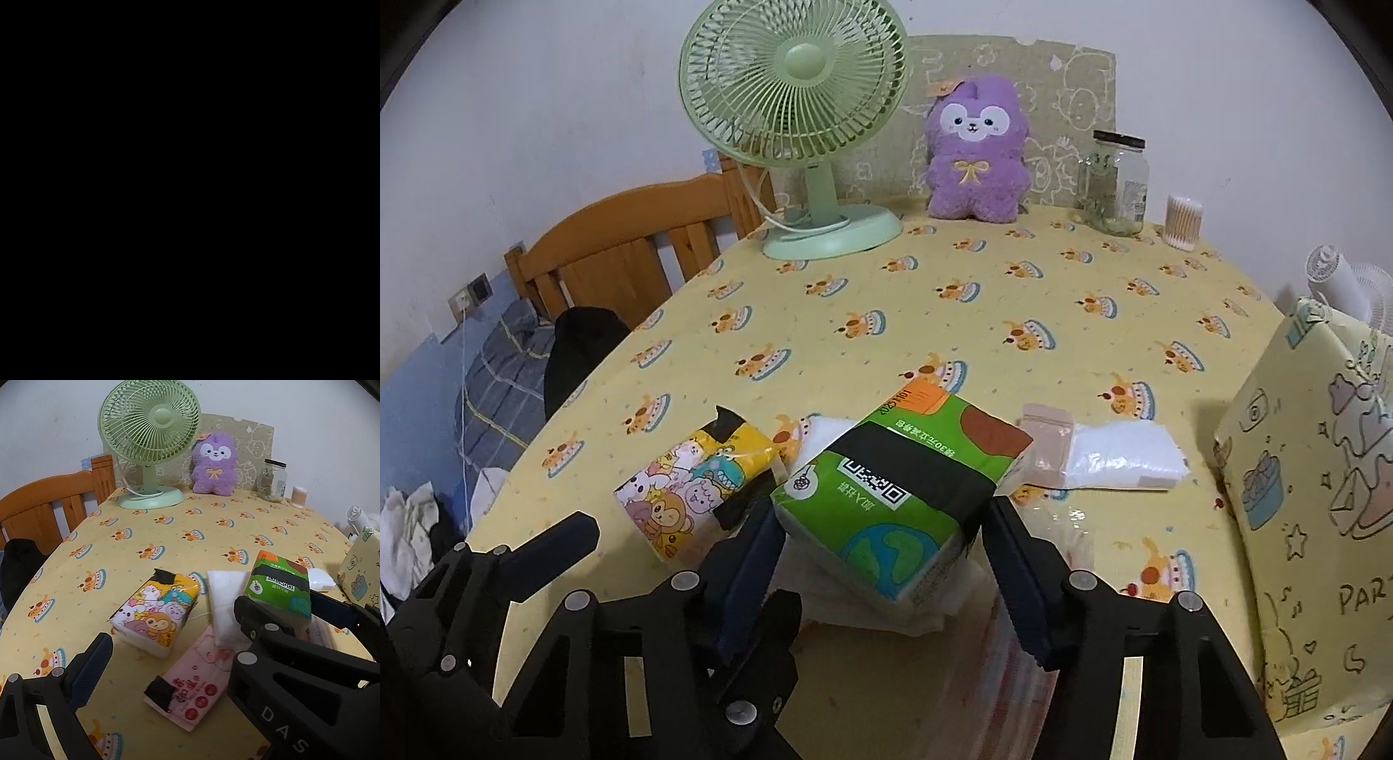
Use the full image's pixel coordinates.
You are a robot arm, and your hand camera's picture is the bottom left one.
(1) Guess how far the pink tissue pack near column 194, row 678 is from the lens. In millimetres, please. Digits only.
Solution: 108
(2) Depth reading at the yellow cartoon tissue pack near column 154, row 614? In millimetres, please. Digits only.
Solution: 133
(3) How far is the wooden bed headboard near column 39, row 508 from the surface at column 217, row 590? In millimetres, please. Digits only.
Solution: 806
(4) Hey, which is nearer the camera, the wooden bed headboard near column 39, row 508 or the white soft pack near column 223, row 605?
Solution: white soft pack
(5) Determine whether the surface at column 240, row 598 is located at a distance greater than 160 mm from the camera.
Solution: Nope
(6) Which object, the surface at column 270, row 626 or the surface at column 219, row 487, has more distance to the camera?
Solution: surface at column 219, row 487
